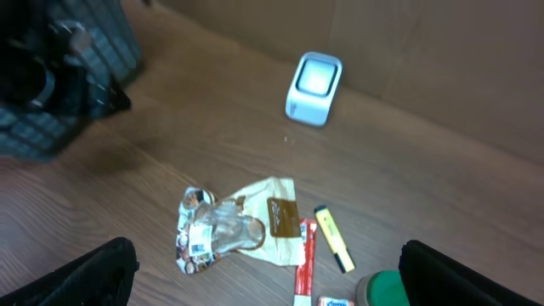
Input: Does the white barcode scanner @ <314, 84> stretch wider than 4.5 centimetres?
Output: Yes
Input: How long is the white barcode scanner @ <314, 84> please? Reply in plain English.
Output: Looks like 14.6 centimetres.
